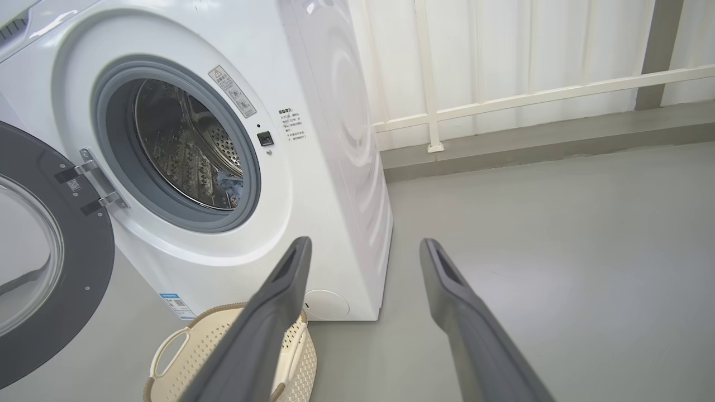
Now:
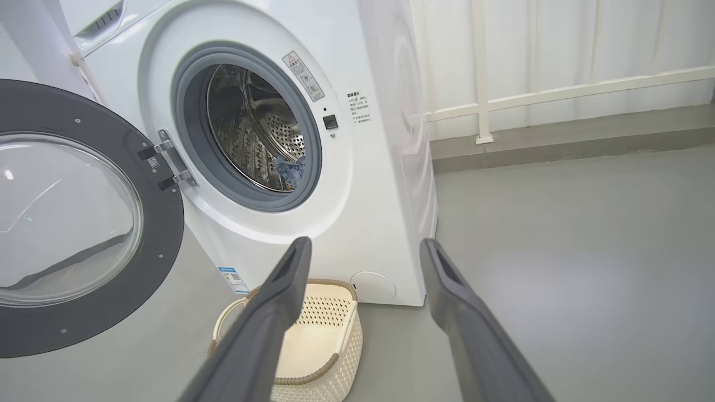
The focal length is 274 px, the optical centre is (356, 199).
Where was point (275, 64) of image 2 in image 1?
[201, 79]
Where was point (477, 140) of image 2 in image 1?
[428, 149]
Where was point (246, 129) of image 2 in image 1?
[187, 143]
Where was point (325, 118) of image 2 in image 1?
[259, 135]
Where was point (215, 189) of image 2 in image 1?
[148, 211]
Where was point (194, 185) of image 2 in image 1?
[125, 207]
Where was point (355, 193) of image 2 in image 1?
[297, 211]
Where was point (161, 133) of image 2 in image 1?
[83, 152]
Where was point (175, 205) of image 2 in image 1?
[103, 230]
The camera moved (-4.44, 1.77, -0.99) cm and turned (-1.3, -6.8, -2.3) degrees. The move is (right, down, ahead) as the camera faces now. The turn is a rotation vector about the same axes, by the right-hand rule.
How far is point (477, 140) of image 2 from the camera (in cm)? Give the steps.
Match in image 1: (428, 149)
Lens distortion: small
Corrected for the turn = (428, 149) rotated by (1.3, 6.8, 2.3) degrees = (467, 144)
Shift in x = 467 − 477 = -10 px
Pixels from centre = 467 − 356 = 111 px
Depth = (focal length × move right − pixels from centre × move ahead) / shift = (274 × (-4.44) − 111 × (-0.99)) / (-10) = (-1216.56 − (-109.89)) / (-10) = -1106.67 / (-10) = 110.7 cm
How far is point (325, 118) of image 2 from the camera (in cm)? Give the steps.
Match in image 1: (259, 135)
Lens distortion: small
Corrected for the turn = (259, 135) rotated by (1.3, 6.8, 2.3) degrees = (296, 128)
Shift in x = 296 − 325 = -29 px
Pixels from centre = 296 − 356 = -60 px
Depth = (focal length × move right − pixels from centre × move ahead) / shift = (274 × (-4.44) − (-60) × (-0.99)) / (-29) = (-1216.56 − 59.4) / (-29) = -1275.96 / (-29) = 44.0 cm
